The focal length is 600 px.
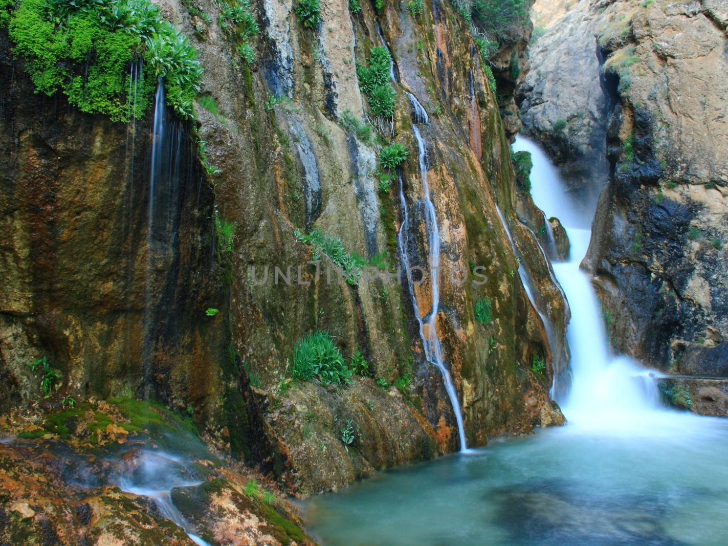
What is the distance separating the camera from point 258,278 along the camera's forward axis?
7798 millimetres

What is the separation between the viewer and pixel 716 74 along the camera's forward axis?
16.7 meters

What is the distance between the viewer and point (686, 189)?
1650 centimetres

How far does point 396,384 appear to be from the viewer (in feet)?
30.5

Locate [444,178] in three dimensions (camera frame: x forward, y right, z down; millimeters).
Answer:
(11311, 1525, -1797)

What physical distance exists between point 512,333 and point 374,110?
5100 millimetres

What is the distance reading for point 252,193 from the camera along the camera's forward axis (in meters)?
7.83

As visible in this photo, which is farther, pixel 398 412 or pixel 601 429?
pixel 601 429

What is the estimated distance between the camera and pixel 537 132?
84.1 ft

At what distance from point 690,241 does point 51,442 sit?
1627 cm

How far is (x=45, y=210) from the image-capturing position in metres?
5.44

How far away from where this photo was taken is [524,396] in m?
11.3

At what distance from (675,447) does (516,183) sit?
464 inches

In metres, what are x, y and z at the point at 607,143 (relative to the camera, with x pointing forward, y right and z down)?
(18.36, 7.52, -4.00)

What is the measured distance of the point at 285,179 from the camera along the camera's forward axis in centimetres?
917

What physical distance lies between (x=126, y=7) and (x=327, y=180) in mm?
4660

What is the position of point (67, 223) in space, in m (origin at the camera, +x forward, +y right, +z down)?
(5.56, -2.76, -0.46)

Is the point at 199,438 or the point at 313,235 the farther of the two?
the point at 313,235

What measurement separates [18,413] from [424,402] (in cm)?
576

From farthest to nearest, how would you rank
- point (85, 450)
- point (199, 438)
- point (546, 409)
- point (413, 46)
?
point (413, 46) → point (546, 409) → point (199, 438) → point (85, 450)

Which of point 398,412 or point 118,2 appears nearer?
point 118,2

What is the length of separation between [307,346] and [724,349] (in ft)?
40.0

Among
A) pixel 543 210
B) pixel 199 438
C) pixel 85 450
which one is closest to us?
pixel 85 450
